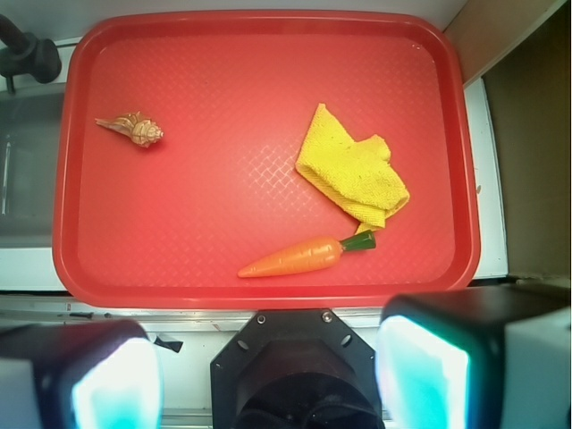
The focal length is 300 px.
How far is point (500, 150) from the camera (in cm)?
29.8
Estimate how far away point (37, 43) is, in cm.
28.4
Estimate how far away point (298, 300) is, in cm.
27.0
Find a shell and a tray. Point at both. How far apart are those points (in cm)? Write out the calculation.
Shell: at (134, 130), depth ≈ 26.7 cm
Tray: at (268, 290), depth ≈ 27.8 cm
Gap across the image ≈ 19.3 cm
Depth gap = 27.8 - 26.7 = 1.1 cm
Total distance = √(gap across the image² + depth gap²) = √(19.3² + 1.1²) = 19.3 cm
